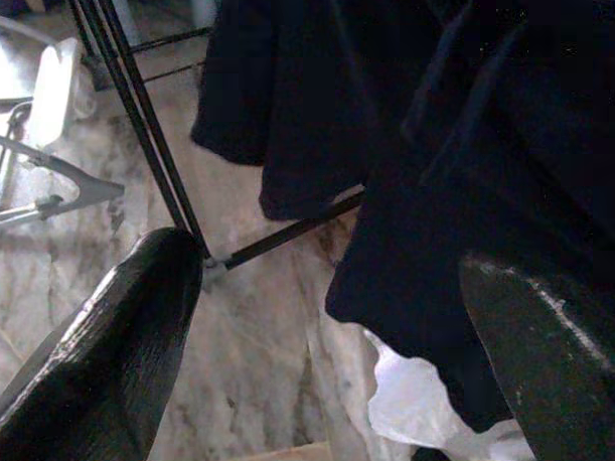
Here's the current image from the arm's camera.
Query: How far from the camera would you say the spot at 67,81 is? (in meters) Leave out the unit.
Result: 0.846
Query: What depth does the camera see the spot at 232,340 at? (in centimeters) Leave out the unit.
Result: 76.4
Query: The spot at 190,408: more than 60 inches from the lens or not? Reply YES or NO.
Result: NO.
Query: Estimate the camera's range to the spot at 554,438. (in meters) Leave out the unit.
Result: 0.069
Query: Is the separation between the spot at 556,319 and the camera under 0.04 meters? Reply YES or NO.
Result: NO.
